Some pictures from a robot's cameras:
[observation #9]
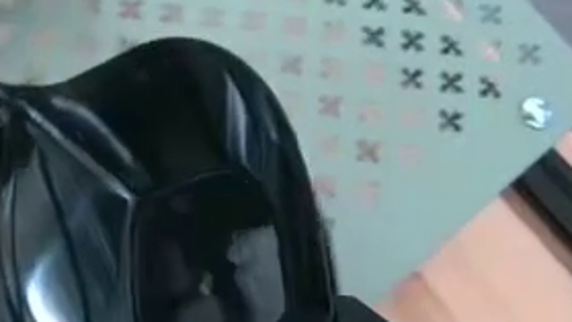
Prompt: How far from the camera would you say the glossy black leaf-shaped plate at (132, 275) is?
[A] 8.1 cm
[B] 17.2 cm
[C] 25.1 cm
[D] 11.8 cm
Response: [D] 11.8 cm

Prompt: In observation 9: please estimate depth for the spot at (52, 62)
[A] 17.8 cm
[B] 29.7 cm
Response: [A] 17.8 cm

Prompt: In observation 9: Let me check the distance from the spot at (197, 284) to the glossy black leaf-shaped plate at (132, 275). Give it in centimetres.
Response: 1.3 cm

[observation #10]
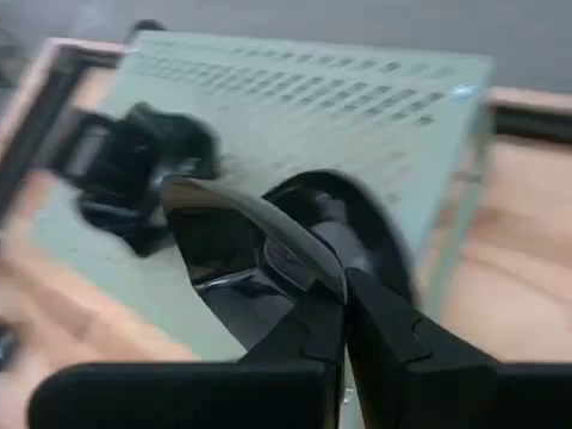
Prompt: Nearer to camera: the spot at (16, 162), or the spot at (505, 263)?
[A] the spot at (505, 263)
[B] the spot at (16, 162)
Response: [A] the spot at (505, 263)

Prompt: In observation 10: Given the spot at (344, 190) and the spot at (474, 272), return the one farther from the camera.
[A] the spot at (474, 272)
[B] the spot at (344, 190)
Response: [A] the spot at (474, 272)

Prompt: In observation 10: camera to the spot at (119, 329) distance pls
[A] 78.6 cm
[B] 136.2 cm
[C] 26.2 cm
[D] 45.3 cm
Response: [D] 45.3 cm

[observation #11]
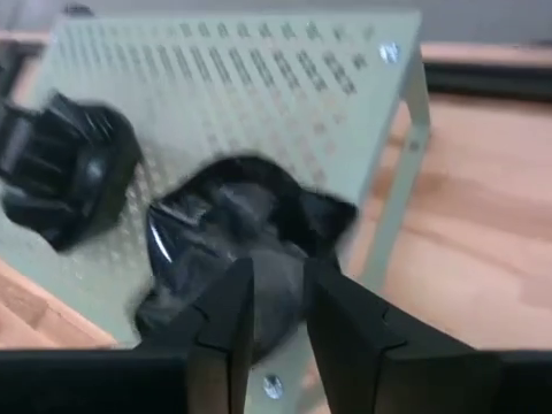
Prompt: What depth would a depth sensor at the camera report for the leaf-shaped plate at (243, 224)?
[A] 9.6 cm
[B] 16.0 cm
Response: [B] 16.0 cm

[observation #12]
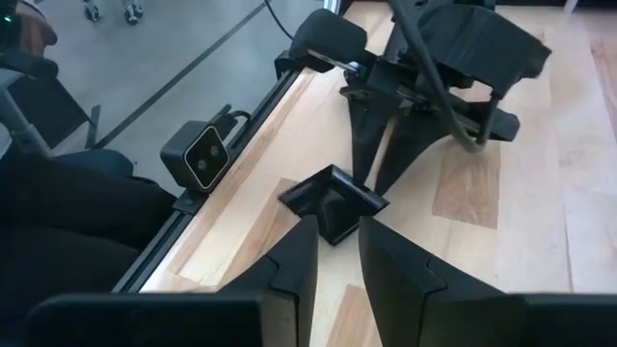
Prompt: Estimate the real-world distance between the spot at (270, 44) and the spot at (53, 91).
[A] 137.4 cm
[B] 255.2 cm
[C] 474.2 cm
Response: [A] 137.4 cm

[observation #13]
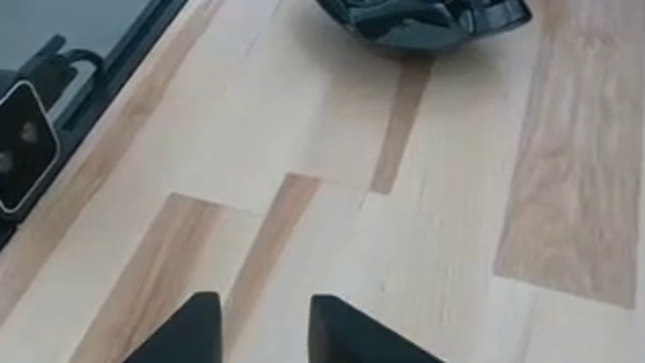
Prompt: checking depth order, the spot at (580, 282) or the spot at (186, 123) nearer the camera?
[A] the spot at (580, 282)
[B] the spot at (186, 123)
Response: [A] the spot at (580, 282)

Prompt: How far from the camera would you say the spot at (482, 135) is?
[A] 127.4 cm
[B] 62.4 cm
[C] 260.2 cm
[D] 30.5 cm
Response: [D] 30.5 cm

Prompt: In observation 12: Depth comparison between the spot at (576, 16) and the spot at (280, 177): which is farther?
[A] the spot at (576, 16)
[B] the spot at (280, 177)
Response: [A] the spot at (576, 16)

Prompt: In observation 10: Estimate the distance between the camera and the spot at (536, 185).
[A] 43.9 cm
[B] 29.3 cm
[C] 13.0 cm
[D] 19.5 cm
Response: [B] 29.3 cm

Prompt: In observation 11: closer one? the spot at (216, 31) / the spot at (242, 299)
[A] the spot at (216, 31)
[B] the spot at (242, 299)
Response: [B] the spot at (242, 299)

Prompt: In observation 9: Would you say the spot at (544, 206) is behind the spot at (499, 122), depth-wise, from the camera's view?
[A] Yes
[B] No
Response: [A] Yes

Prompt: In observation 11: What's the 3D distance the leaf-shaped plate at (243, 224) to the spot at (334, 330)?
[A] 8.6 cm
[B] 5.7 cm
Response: [A] 8.6 cm

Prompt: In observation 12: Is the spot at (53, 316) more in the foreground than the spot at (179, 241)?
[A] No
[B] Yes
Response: [B] Yes

